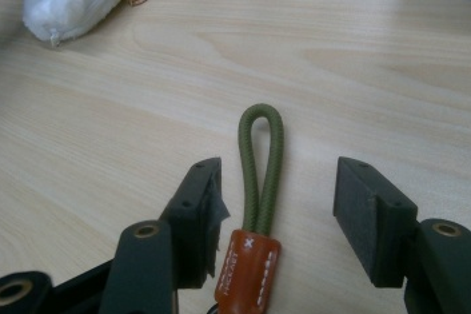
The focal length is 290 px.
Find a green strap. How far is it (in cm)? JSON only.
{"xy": [258, 209], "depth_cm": 14.5}
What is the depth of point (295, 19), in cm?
18.9
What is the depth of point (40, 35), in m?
0.262
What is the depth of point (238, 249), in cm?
13.1
